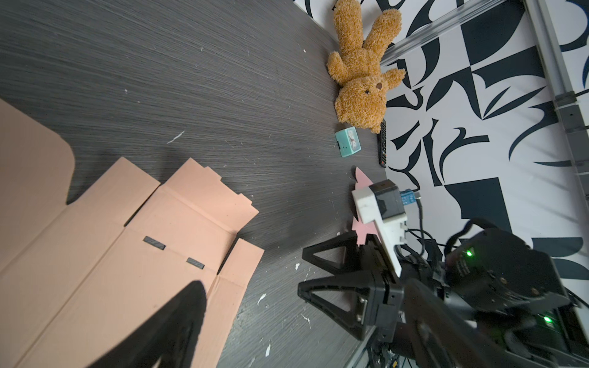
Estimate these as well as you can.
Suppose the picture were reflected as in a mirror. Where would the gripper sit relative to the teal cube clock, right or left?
right

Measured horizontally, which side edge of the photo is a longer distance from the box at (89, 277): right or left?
right

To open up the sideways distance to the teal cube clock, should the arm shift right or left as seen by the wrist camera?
left

